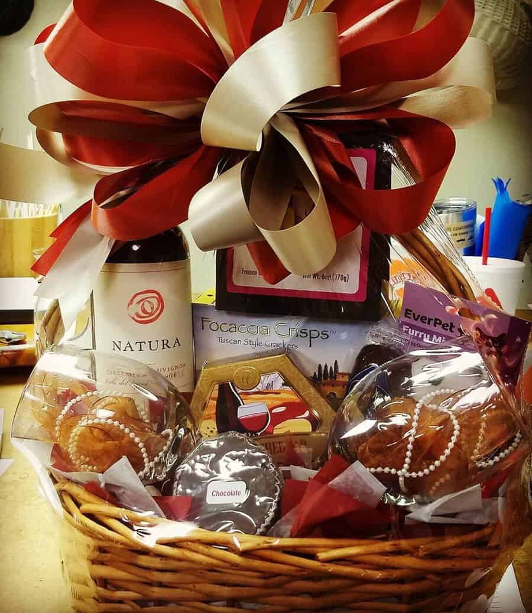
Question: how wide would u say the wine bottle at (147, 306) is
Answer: 2.9 inches.

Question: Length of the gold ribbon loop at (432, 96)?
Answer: 5.8 inches.

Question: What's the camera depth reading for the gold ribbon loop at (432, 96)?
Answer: 26.4 inches.

